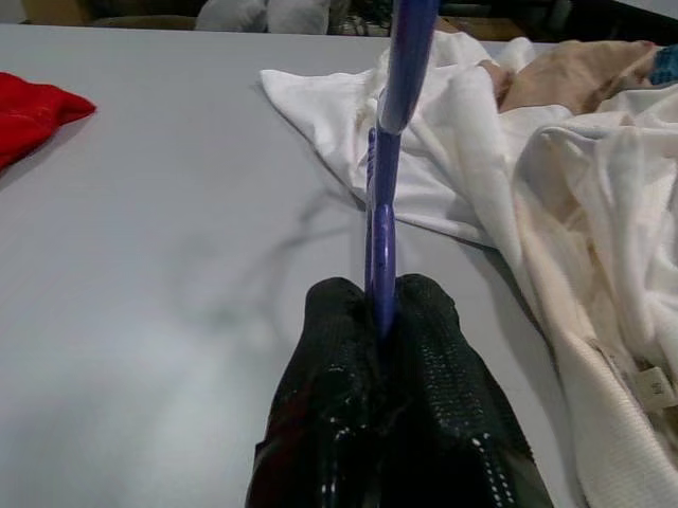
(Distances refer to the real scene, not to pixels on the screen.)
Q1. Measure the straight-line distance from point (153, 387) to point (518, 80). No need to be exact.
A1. 28 centimeters.

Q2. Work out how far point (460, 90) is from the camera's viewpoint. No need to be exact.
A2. 28 centimeters.

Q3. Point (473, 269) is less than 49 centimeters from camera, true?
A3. Yep.

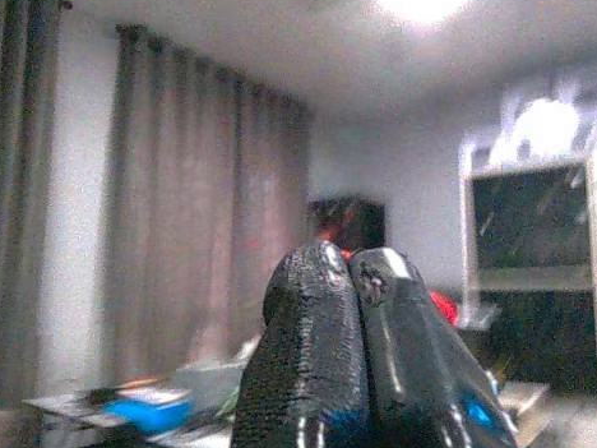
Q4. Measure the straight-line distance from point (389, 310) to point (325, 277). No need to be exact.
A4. 1 centimeter.

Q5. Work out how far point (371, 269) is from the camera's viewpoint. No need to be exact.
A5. 8 centimeters.

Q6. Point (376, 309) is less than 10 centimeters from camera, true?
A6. Yep.

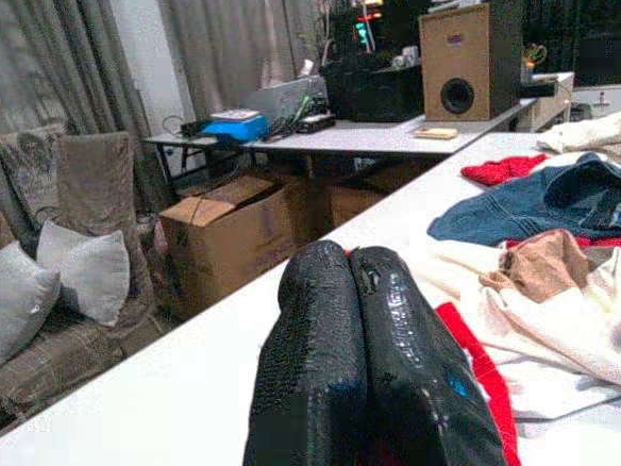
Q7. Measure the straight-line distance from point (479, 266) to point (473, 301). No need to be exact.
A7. 9 centimeters.

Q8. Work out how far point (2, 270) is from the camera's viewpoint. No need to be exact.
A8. 106 centimeters.

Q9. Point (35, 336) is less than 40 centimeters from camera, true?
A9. Nope.

